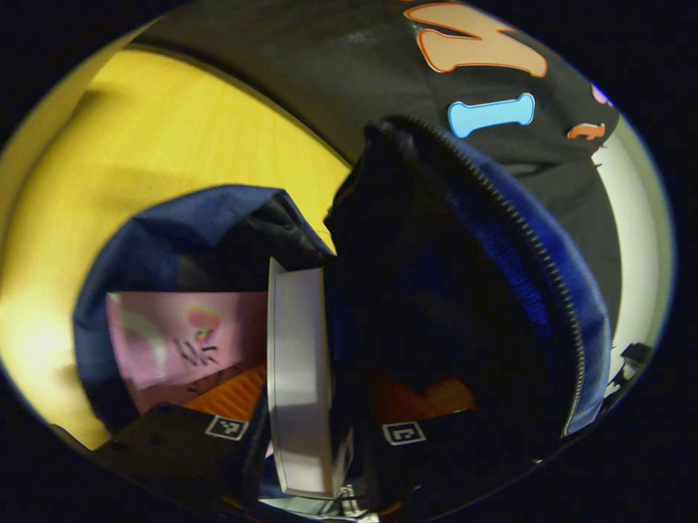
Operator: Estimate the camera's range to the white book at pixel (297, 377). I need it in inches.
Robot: 3 inches
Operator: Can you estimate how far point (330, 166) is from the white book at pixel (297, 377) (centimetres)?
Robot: 54 centimetres
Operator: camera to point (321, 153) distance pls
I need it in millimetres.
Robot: 494 millimetres
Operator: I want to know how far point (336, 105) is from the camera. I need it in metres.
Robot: 0.37 metres
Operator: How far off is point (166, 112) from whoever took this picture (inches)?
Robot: 6 inches
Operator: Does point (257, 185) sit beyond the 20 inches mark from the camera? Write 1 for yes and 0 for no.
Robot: 0
